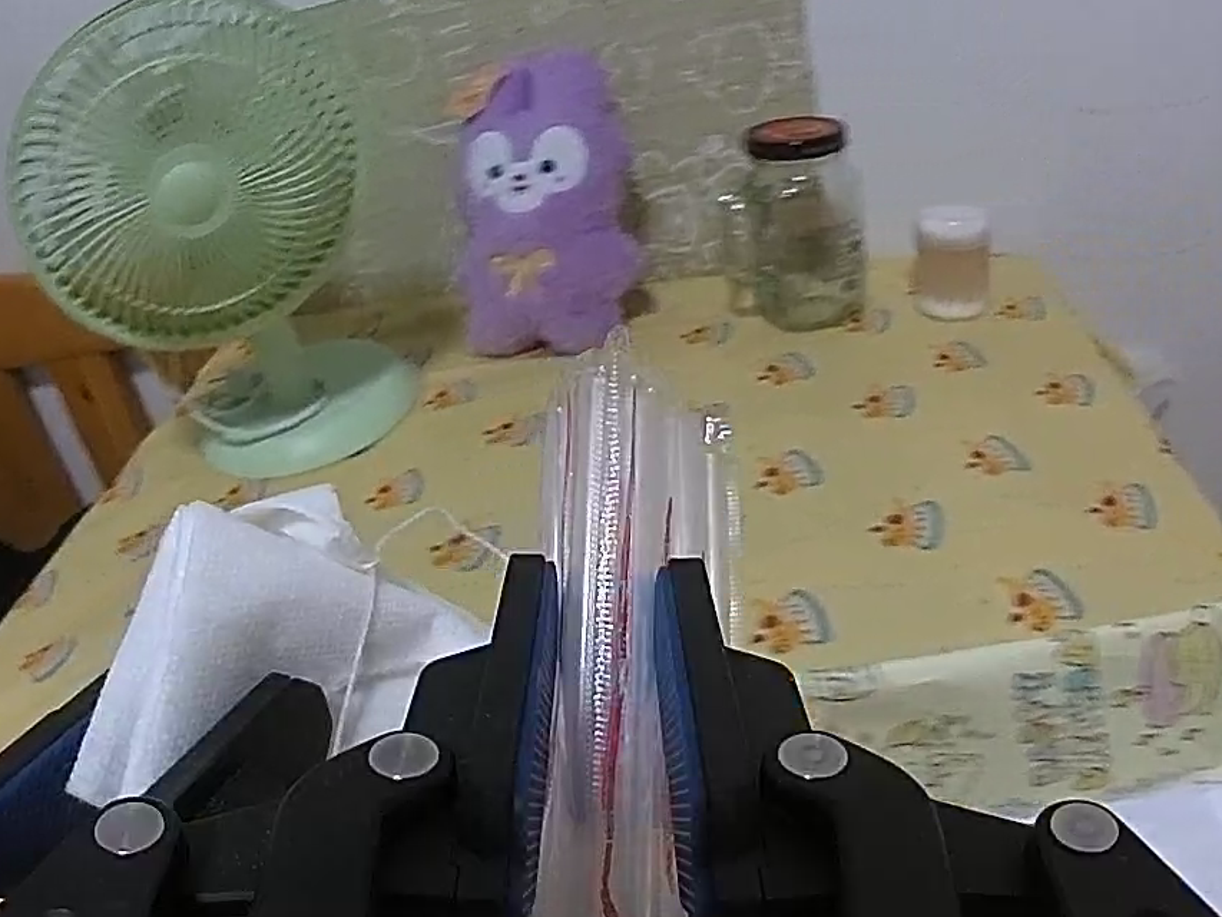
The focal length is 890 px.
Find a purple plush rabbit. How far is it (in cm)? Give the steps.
Pixel: (549, 267)
Edge pixels: (547, 52), (553, 349)
Span in pixels = sqrt((553 - 547)^2 + (349 - 52)^2) = 297 px
True span ≈ 22.9 cm
Distance from the camera = focal length * true span / span in pixels = 890 * 22.9 / 297 = 68.6 cm
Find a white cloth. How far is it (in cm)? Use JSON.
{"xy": [254, 591], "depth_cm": 12.2}
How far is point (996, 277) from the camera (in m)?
0.654
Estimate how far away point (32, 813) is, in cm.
9.3
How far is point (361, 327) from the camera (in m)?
0.751
